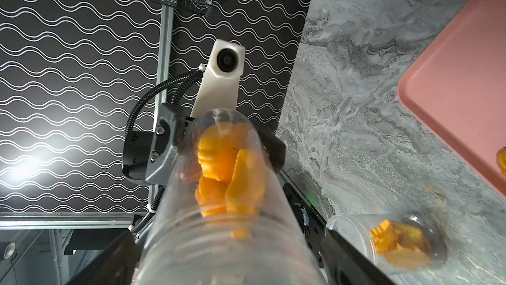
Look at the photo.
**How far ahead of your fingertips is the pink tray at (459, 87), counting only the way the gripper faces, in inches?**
Around 7.0 in to go.

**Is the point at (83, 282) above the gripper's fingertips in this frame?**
No.

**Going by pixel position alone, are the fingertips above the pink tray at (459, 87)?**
No.

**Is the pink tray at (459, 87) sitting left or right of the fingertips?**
That's right.

